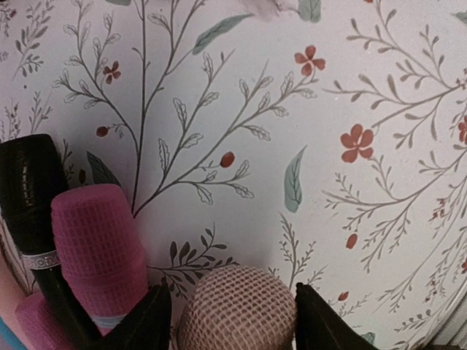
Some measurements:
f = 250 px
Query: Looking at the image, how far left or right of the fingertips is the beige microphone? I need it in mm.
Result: right 3
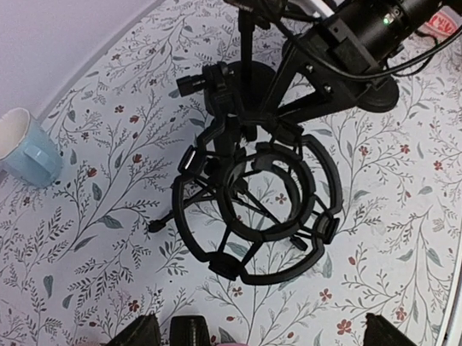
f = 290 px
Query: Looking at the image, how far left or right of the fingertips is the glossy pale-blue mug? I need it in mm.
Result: left 293
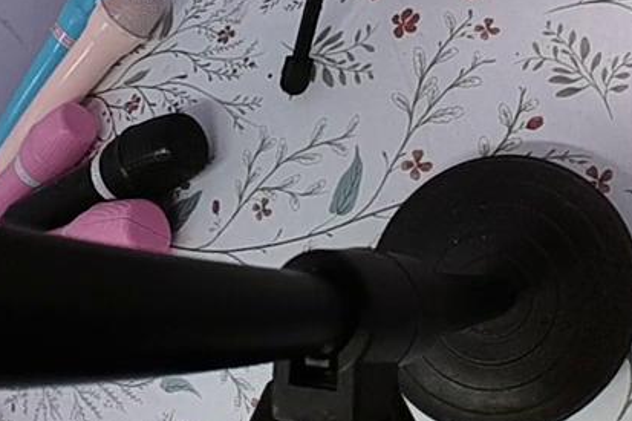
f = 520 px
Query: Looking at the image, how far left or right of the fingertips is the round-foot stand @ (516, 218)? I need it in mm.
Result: right 73
